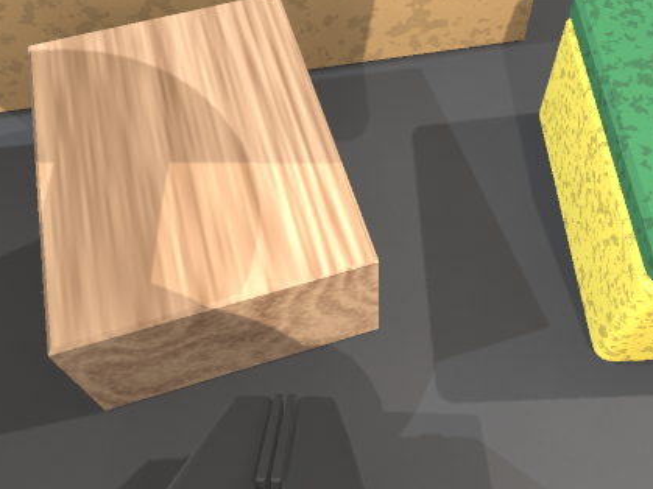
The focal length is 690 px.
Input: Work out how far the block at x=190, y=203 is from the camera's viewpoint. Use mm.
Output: 116
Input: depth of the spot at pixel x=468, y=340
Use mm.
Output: 130
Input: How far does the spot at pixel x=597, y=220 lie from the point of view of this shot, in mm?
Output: 119
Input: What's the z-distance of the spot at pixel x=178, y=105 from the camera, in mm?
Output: 127
